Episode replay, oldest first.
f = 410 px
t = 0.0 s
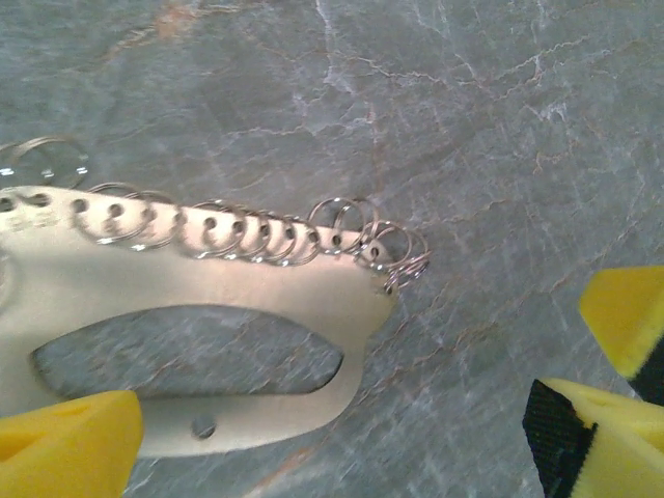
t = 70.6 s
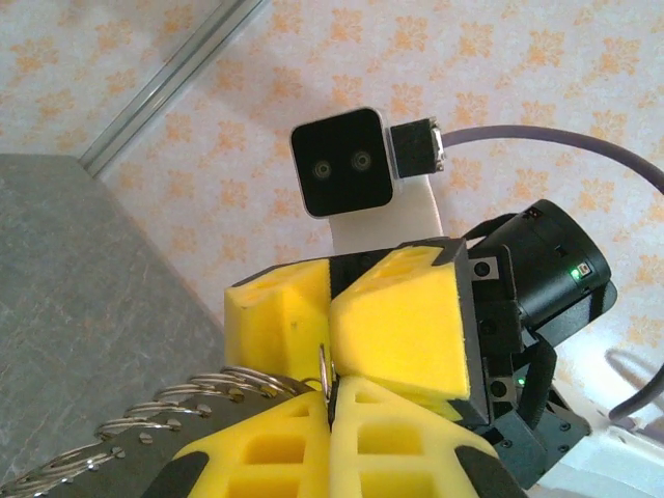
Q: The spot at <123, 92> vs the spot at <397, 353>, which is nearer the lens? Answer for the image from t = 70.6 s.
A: The spot at <397, 353> is nearer the lens.
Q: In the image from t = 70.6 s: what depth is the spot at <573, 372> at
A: The spot at <573, 372> sits about 650 mm away.
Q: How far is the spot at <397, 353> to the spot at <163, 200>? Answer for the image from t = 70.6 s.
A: Straight line: 696 mm.
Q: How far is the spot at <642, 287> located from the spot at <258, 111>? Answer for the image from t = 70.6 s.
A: They're about 647 mm apart.
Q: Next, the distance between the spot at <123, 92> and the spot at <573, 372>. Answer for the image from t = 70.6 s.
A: They're about 833 mm apart.
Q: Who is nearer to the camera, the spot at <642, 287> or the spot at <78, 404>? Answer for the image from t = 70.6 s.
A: It looks like the spot at <78, 404> is nearer.
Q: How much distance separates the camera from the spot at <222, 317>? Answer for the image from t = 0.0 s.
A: Maybe 145 mm.
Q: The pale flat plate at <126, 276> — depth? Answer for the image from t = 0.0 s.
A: I'd estimate 133 mm.
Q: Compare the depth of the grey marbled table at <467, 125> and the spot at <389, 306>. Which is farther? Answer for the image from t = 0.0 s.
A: The more distant is the grey marbled table at <467, 125>.
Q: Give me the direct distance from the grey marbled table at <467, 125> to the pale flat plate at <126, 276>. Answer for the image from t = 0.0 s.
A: It comes to 170 mm.
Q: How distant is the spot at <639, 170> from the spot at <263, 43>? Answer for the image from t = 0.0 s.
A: approx 260 mm
